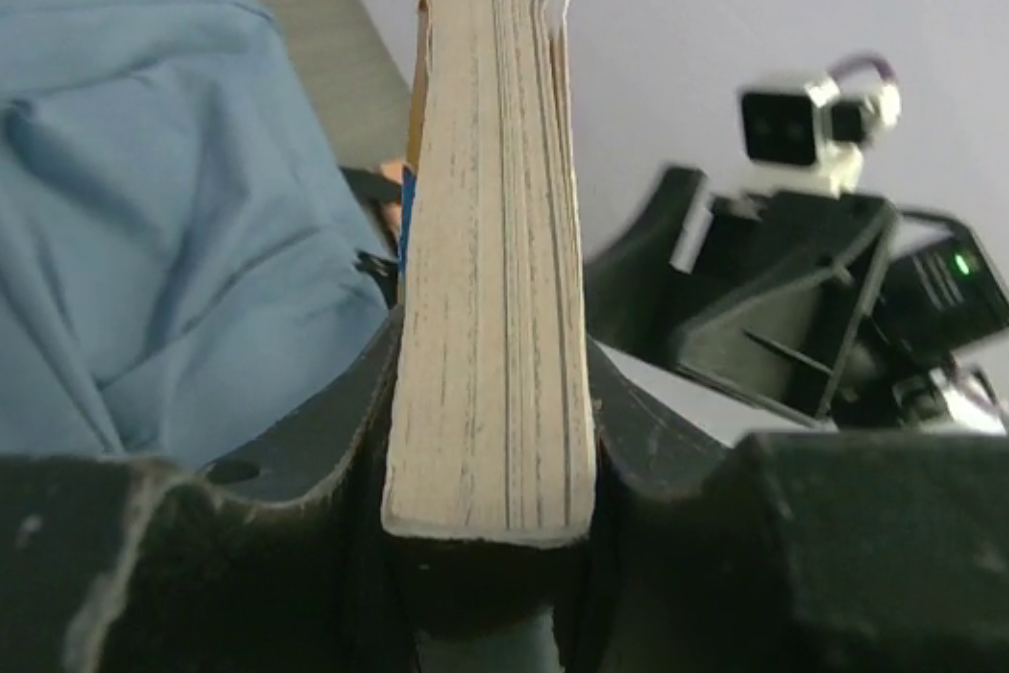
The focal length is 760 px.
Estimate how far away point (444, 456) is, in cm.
7.9
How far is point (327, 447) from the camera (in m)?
0.078
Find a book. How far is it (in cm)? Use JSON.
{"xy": [492, 460], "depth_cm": 7.9}
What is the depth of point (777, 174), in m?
0.371
